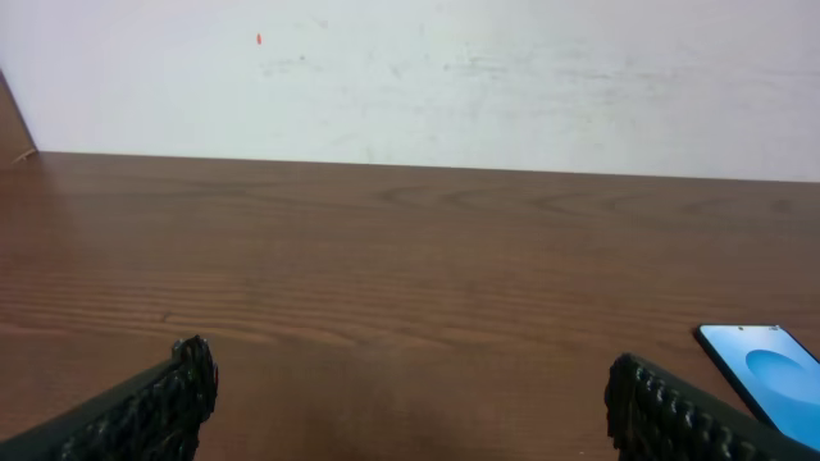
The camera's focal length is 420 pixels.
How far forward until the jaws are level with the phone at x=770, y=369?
0.158 m
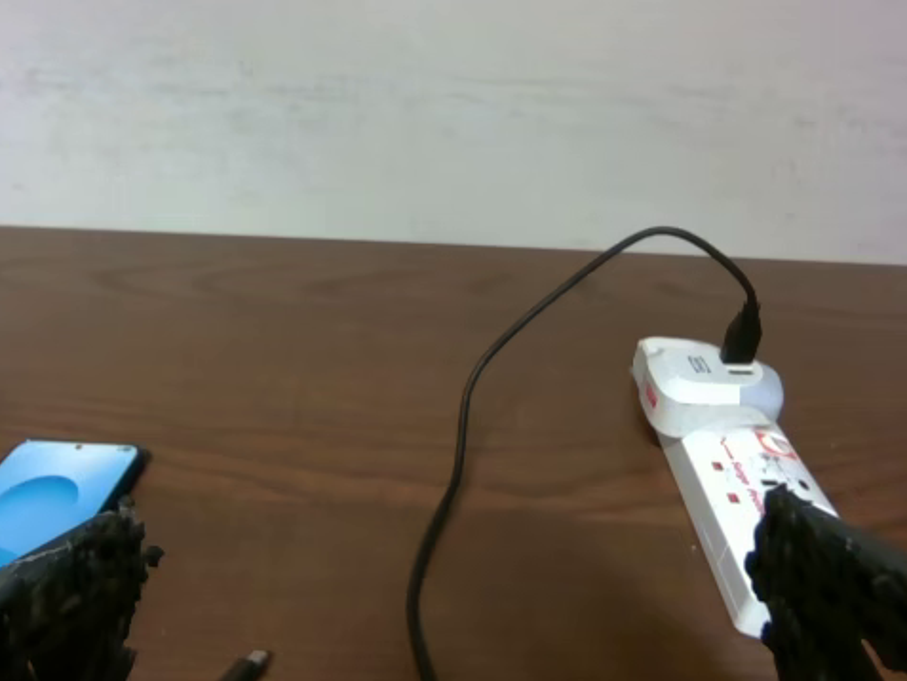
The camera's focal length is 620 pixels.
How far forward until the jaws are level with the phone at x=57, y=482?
0.186 m
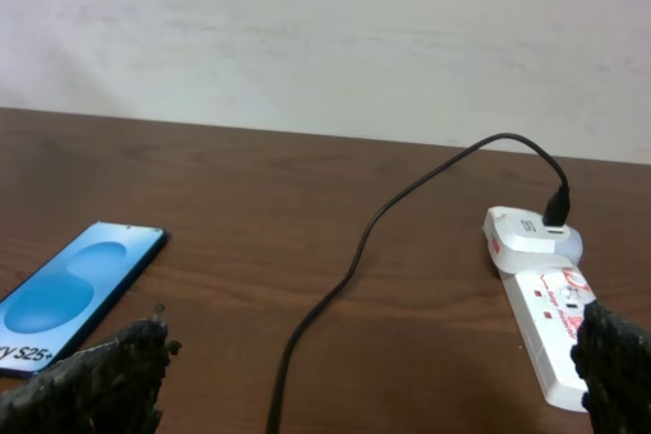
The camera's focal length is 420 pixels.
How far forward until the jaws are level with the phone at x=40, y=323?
0.149 m
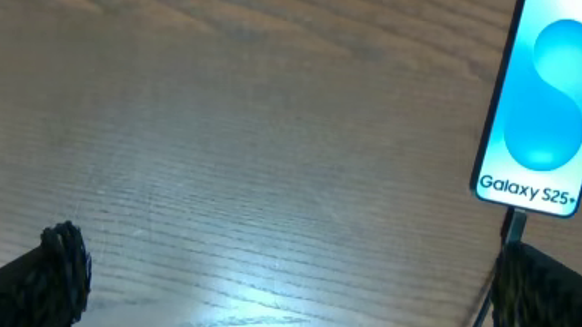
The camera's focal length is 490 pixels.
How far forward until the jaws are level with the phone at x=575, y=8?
0.240 m
